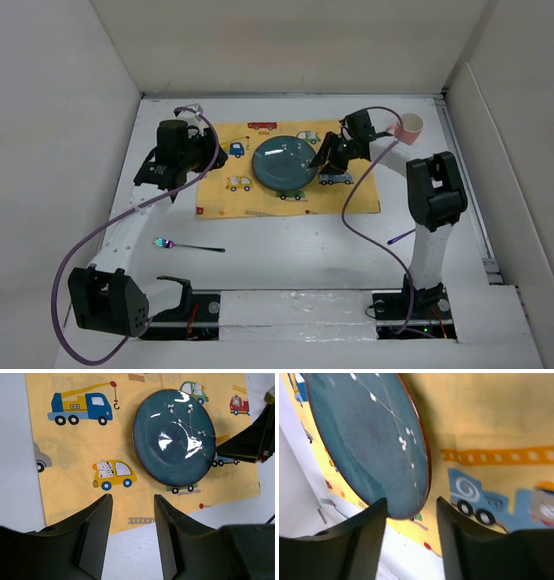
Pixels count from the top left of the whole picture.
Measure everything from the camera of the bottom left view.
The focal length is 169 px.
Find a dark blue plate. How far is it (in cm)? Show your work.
Location: (174, 437)
Endpoints: (137, 409), (210, 467)
Span in pixels = √((210 - 137)² + (467 - 409)²) = 93 px
True span ≈ 21.2 cm
Depth = focal length × true span / span in pixels = 169 × 21.2 / 93 = 38.5 cm
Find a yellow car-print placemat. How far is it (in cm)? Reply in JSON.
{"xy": [78, 437], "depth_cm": 31.3}
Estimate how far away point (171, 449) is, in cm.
38.0
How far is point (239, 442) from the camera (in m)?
0.339
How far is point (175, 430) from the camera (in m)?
0.386
